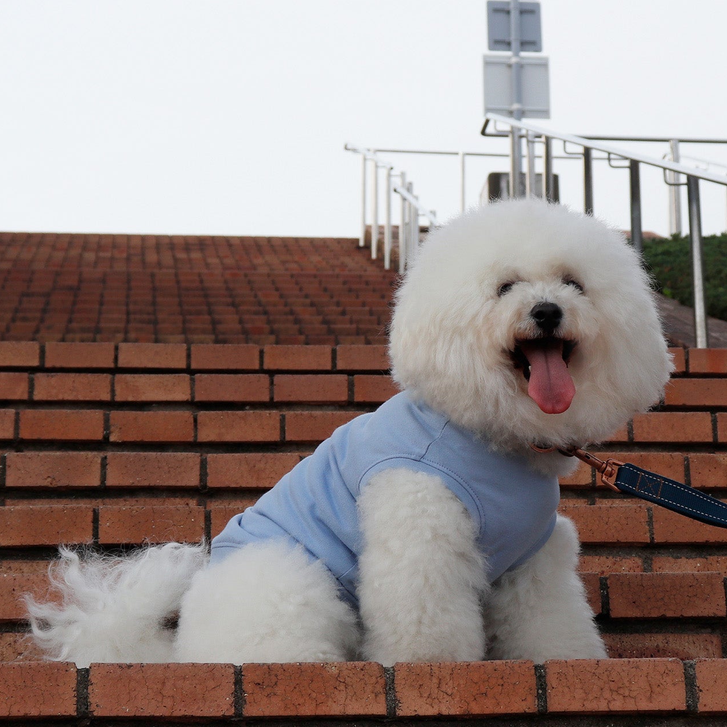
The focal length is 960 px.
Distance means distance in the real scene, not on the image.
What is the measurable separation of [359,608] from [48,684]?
1.95 ft

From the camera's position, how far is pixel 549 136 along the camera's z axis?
4735mm

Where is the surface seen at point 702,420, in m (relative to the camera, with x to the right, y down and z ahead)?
(1.10, 0.19, 3.08)

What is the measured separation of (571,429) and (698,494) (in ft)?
1.14

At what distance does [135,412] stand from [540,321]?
1.71 metres

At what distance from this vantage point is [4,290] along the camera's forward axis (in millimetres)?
5614

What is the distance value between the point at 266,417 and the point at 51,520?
0.74 metres

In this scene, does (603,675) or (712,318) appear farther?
(712,318)

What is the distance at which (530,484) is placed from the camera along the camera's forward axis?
1.84 metres

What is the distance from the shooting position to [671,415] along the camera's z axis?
3078mm

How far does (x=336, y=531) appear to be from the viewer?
1854 mm

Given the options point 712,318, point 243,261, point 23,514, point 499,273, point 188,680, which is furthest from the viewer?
point 243,261

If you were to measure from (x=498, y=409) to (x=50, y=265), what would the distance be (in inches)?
224

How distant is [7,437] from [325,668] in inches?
71.5

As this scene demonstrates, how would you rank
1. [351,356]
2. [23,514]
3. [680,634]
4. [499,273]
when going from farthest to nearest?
[351,356], [23,514], [680,634], [499,273]

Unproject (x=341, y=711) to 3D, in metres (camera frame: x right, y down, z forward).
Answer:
(-0.03, 0.54, 1.48)

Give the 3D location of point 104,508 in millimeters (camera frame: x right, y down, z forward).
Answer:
(-695, 390, 2591)

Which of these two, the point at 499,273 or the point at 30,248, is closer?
the point at 499,273

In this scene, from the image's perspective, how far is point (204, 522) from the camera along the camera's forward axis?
262cm

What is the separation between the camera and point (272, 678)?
1495 millimetres

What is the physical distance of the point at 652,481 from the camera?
1952 mm

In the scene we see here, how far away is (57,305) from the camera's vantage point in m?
5.17
